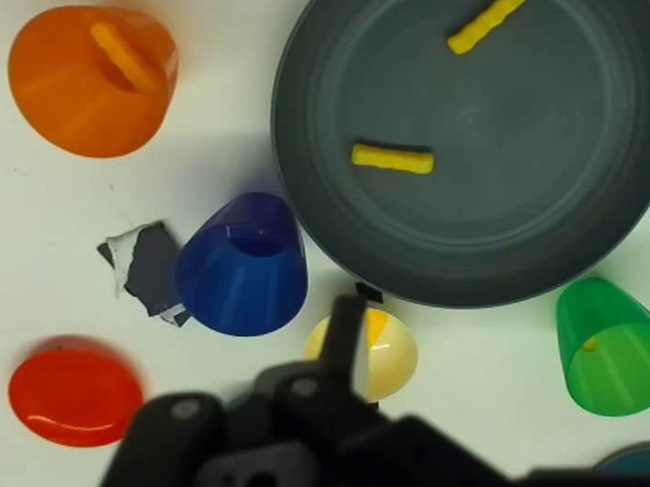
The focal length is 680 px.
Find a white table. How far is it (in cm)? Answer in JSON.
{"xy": [49, 201], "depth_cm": 45.9}
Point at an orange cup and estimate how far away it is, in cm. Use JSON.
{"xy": [88, 98], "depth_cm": 40.4}
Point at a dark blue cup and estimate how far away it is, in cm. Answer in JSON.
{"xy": [242, 281], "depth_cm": 41.7}
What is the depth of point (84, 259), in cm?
47.9
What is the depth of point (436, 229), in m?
0.48
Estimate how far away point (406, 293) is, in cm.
47.0
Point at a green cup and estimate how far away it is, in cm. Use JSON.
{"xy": [617, 358], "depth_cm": 50.5}
